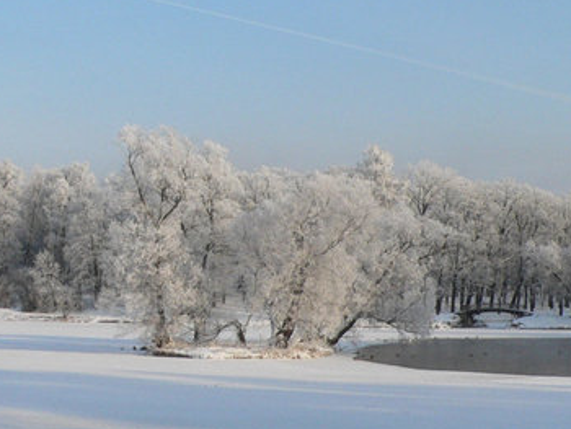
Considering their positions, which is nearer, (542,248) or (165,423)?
(165,423)

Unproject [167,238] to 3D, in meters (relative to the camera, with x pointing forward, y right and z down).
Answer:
(35.31, -4.67, 0.97)

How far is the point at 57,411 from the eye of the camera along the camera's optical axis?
54.9ft

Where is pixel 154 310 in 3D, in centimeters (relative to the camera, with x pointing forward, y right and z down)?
(3561, -523, 383)

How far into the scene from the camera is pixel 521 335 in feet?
194

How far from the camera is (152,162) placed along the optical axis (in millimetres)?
37040

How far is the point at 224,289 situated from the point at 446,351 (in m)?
12.1

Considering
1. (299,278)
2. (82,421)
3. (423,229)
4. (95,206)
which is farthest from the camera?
(95,206)

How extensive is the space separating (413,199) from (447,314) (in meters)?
9.80

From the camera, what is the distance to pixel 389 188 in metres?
62.3

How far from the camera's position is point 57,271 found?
71.2 metres

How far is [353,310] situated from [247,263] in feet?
20.1

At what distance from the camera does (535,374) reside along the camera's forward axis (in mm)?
31955

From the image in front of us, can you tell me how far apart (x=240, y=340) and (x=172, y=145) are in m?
8.77

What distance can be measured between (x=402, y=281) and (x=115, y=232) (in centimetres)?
1382

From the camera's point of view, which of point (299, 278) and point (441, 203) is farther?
point (441, 203)

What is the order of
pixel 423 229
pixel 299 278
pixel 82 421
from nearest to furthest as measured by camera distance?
pixel 82 421, pixel 299 278, pixel 423 229

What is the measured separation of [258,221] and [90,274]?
3706 centimetres

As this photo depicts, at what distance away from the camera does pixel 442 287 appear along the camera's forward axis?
78.0 meters

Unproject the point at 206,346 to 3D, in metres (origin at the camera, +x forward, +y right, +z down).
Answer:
(35.98, -3.17, 5.27)

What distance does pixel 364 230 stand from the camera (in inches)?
1539

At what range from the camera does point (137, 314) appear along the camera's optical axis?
1415 inches

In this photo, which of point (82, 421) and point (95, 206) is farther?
point (95, 206)
